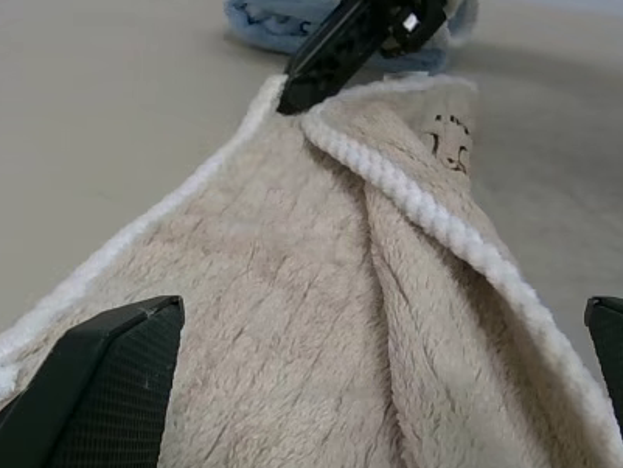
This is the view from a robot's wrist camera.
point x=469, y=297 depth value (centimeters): 17.5
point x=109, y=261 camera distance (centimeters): 19.8
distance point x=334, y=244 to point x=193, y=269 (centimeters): 5.0
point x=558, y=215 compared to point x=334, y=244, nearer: point x=334, y=244
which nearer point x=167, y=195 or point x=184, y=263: point x=184, y=263
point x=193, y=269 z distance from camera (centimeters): 19.7
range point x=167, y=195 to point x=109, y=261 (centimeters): 5.3
